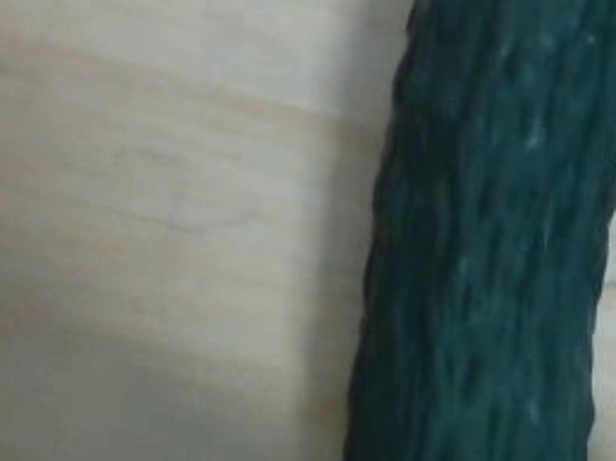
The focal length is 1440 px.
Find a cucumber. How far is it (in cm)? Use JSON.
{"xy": [495, 299], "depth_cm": 20.6}
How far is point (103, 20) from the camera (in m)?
0.235
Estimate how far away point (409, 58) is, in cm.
22.2
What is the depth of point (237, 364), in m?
0.232
